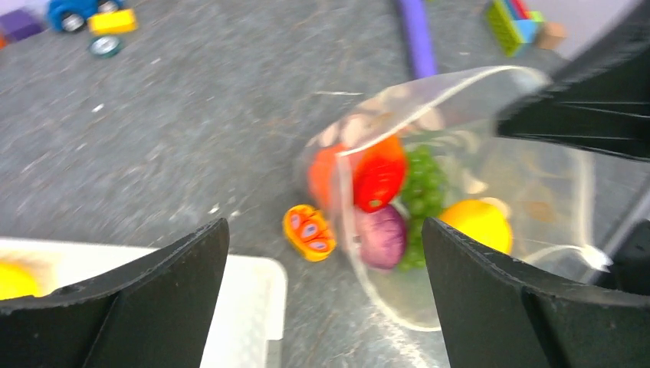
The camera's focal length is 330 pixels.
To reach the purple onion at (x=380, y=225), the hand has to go right.
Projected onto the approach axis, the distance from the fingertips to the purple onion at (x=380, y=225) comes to 94 mm.
